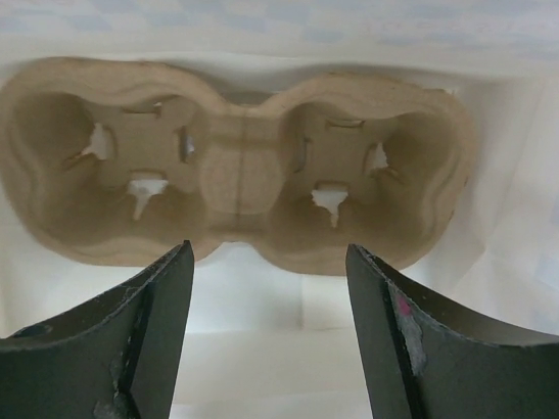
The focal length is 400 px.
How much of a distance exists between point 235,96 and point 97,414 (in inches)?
6.20

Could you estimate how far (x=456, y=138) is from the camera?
0.575ft

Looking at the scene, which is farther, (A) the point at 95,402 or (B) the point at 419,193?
(B) the point at 419,193

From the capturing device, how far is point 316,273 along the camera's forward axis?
0.701 feet

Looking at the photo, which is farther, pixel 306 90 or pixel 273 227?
pixel 273 227

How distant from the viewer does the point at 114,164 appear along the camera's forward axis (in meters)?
0.22

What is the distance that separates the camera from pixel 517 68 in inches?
5.58

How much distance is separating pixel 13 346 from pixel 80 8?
0.307 ft

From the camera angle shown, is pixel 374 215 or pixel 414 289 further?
pixel 374 215

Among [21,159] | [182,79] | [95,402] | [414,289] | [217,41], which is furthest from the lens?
[21,159]

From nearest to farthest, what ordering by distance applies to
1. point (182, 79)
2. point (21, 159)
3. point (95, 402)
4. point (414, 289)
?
1. point (95, 402)
2. point (414, 289)
3. point (182, 79)
4. point (21, 159)

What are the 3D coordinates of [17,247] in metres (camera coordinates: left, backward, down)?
(0.159, -0.238, 0.023)

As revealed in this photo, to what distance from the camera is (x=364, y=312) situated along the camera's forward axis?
124mm

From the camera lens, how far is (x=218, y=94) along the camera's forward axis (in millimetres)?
165

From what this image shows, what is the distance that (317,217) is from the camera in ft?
0.71

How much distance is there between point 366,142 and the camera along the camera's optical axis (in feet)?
0.70

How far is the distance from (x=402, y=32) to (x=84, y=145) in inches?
6.77

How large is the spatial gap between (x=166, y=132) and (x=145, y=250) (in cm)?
6.3

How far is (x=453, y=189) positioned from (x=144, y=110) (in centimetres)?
15.9

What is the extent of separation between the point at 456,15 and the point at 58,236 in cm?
19.7

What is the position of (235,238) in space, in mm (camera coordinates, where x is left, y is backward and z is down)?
(22, -203, 15)

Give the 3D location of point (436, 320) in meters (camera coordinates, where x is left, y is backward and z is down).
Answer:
(-0.031, -0.080, 0.022)

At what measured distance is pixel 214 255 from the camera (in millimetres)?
247
